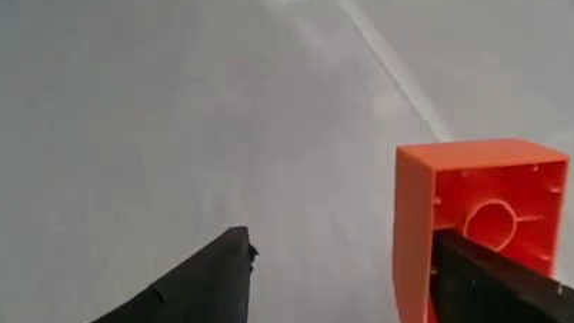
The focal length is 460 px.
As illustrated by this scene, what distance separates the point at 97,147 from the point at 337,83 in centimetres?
11.2

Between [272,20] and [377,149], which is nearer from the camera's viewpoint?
[377,149]

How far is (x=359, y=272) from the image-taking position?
15.7cm

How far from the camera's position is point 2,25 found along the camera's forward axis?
27.2 centimetres

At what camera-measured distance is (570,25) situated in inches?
6.74

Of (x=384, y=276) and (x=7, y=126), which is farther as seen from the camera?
(x=7, y=126)

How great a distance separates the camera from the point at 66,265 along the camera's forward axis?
19.2cm

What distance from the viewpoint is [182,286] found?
0.241ft

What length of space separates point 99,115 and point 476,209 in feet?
0.596

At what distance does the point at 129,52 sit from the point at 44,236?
0.096 m

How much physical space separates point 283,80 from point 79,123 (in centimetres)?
10.2

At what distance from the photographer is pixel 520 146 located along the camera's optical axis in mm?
106

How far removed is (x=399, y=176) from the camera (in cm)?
11.3

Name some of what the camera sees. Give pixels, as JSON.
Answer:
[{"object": "orange block", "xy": [480, 239]}]

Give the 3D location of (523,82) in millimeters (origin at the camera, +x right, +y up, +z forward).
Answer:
(86, 29, 168)

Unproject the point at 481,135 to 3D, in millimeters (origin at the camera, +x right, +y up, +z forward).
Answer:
(69, 9, 165)

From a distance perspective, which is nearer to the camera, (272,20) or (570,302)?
(570,302)

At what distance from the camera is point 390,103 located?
18.0 centimetres
